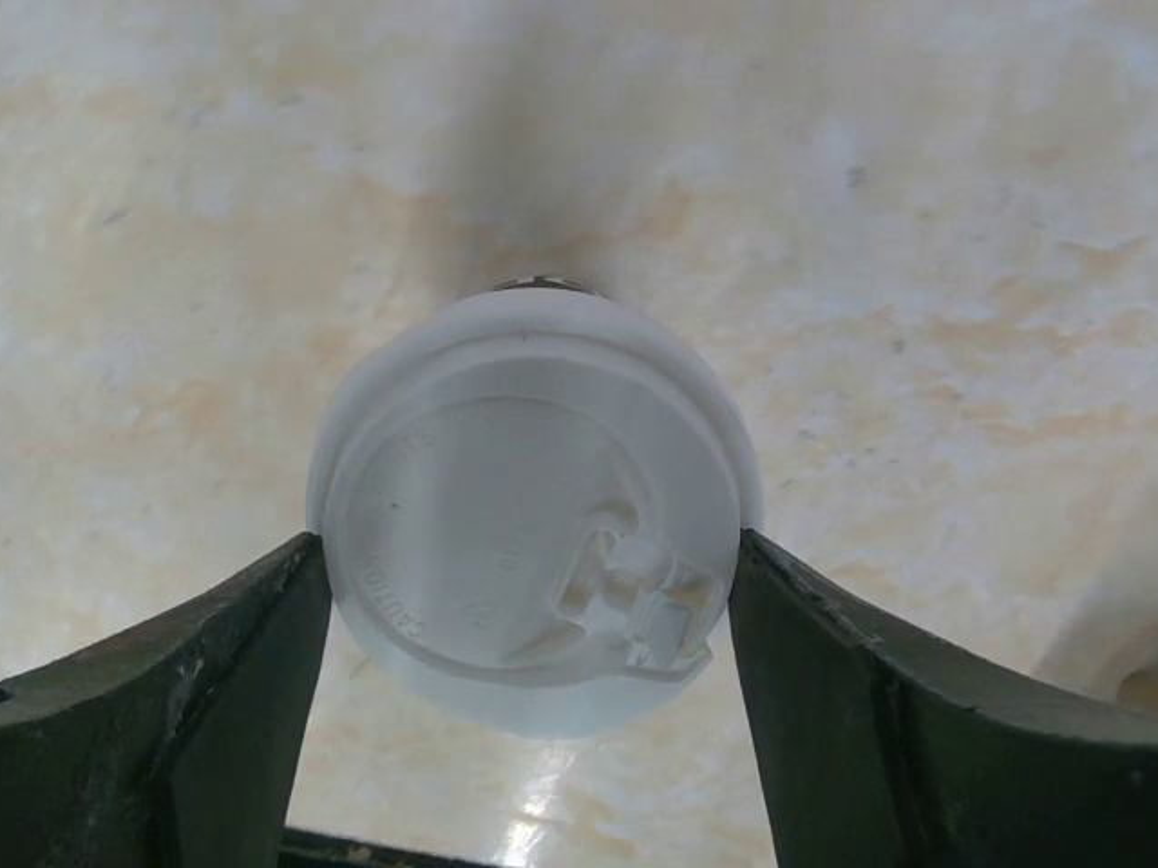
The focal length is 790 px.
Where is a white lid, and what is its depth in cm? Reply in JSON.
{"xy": [532, 483], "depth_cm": 13.9}
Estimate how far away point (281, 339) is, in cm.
24.7
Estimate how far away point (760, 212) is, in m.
0.236
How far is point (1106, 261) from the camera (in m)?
0.244
